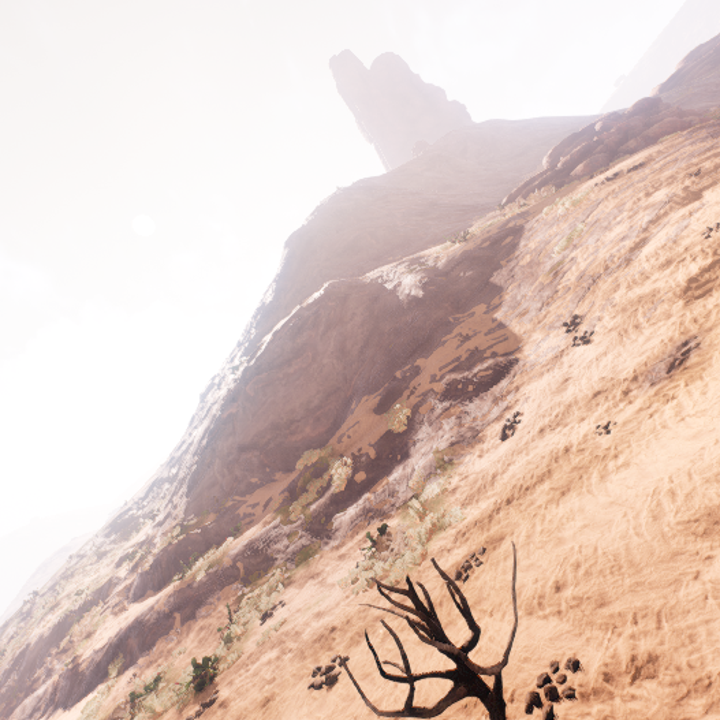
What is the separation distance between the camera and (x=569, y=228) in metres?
14.8

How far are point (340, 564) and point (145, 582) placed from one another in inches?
538

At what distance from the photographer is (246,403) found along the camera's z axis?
984 inches

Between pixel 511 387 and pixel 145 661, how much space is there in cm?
1502

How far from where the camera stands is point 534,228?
1703 cm

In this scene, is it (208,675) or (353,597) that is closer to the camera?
(353,597)

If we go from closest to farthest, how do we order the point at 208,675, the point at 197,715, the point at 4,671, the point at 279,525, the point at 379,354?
1. the point at 197,715
2. the point at 208,675
3. the point at 279,525
4. the point at 379,354
5. the point at 4,671

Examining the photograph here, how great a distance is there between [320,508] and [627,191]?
1418 centimetres

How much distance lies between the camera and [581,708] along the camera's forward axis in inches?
143

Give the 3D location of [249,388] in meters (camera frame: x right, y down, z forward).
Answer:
(-6.38, 1.66, 25.60)

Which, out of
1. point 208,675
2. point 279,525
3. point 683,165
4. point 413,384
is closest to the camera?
point 208,675

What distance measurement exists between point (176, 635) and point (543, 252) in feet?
59.4

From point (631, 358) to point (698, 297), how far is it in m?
1.60

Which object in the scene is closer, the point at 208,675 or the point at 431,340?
the point at 208,675

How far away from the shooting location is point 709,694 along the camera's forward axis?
10.1 feet

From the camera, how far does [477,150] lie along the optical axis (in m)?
63.3

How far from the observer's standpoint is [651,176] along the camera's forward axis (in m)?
13.3

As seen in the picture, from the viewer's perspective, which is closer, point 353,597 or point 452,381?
point 353,597

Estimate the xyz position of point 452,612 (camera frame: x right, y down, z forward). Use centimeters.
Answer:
(134, 362, 623)

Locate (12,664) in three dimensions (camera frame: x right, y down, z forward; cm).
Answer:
(-1991, 1751, 2587)

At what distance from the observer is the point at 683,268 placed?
8926 mm

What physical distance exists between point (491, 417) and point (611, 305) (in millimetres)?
4000

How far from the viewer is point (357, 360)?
71.8 ft
